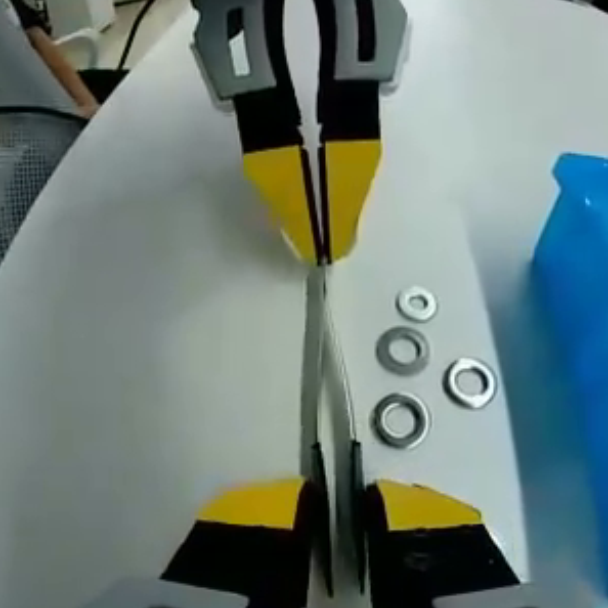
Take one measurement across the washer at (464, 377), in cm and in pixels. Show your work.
Actual size ≈ 1.9 cm
Opposite edges: (451, 364), (488, 401)
Size in the image = √((488 - 451)² + (401 - 364)²) = 52 px
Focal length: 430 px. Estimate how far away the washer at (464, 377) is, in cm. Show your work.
Distance = focal length × actual size / size in the image = 430 × 1.9 / 52 = 15.7 cm
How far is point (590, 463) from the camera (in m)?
0.125
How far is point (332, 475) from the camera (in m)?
0.126
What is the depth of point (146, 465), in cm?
12.2
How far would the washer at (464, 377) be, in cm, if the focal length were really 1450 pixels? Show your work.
Distance = focal length × actual size / size in the image = 1450 × 1.9 / 52 = 53.0 cm
